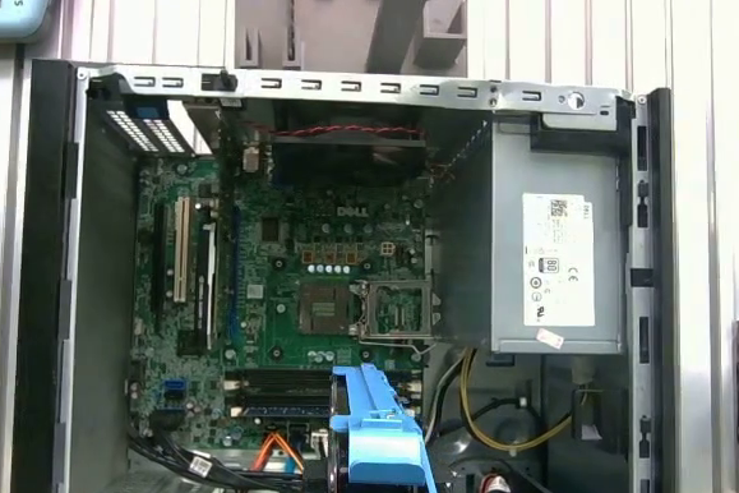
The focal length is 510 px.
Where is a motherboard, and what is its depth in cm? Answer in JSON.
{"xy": [276, 280], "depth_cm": 42.7}
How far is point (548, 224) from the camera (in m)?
0.298
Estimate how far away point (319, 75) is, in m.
0.279
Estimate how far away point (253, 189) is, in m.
0.430
